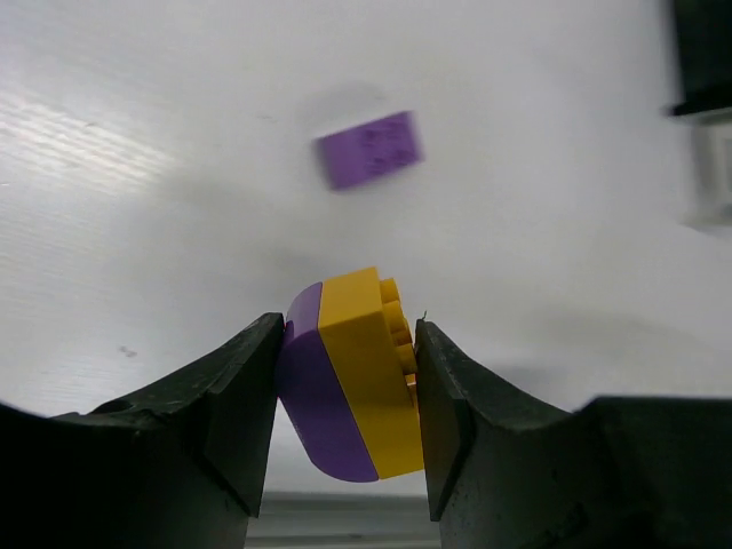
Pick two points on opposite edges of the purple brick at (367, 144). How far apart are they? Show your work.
Actual size ≈ 3.1 cm
Opposite edges: (361, 125), (378, 178)
Apparent size = √((378 − 361)² + (178 − 125)²) = 56 px
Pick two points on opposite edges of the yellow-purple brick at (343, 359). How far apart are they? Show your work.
Actual size ≈ 6.9 cm
Opposite edges: (330, 279), (364, 482)
Apparent size = √((364 − 330)² + (482 − 279)²) = 206 px
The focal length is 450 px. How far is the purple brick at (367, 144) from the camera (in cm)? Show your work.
Distance from the camera = focal length × actual size ÷ apparent size = 450 × 3.1 ÷ 56 = 24.9 cm
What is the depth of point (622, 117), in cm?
38.6
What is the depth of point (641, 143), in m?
0.401
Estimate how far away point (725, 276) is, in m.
0.489
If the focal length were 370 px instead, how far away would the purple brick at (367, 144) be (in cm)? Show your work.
Distance from the camera = focal length × actual size ÷ apparent size = 370 × 3.1 ÷ 56 = 20.5 cm
